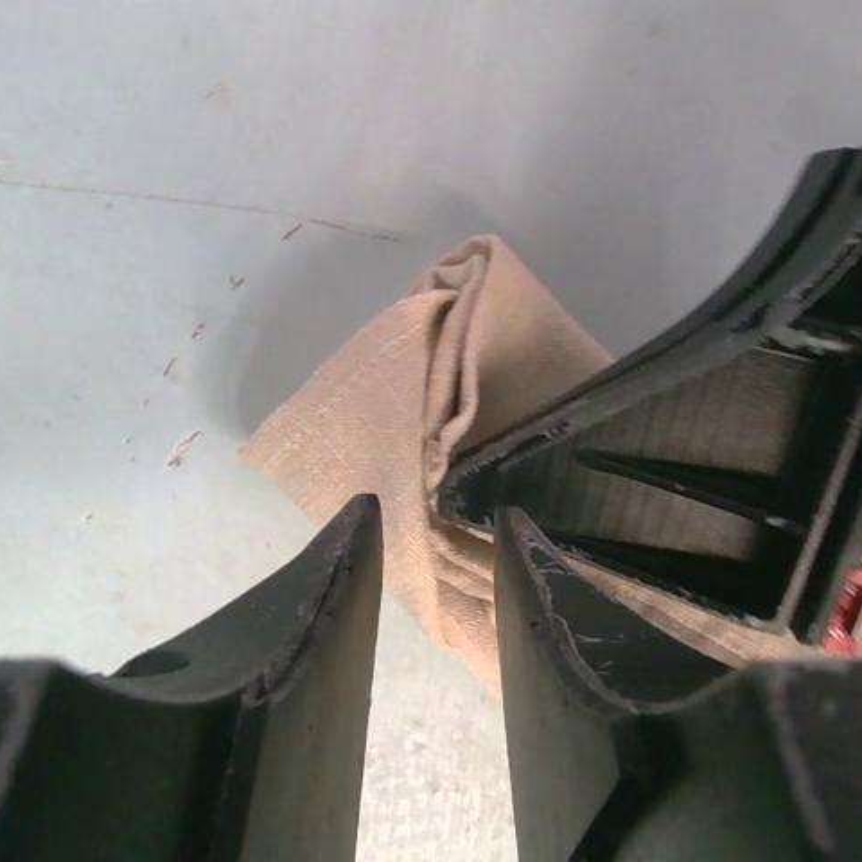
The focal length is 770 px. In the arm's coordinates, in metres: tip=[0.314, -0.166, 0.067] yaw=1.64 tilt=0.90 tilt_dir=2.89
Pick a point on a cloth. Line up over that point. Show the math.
Cloth: at (476, 349)
Where the gripper would land: (351, 492)
Gap right in the image ≈ 0.024 m
Gap up in the image ≈ 0.036 m
Image right, in the arm's axes = (cos(yaw), sin(yaw)) = (cos(1.64), sin(1.64)) = (-0.069, 0.998)
Image up, in the arm's axes = (-sin(yaw), cos(yaw)) = (-0.998, -0.069)
Move = gap right × image right + gap up × image up = 0.024 × (-0.069, 0.998) + 0.036 × (-0.998, -0.069) = (-0.038, 0.021) m
Goal = tip + move = (0.314, -0.166) + (-0.038, 0.021) = (0.276, -0.145) m
Distance to move = √((-0.038)² + 0.021²) = 0.043 m
Lined up already (within 0.02 m)? 0.043 ≥ 0.02, so no
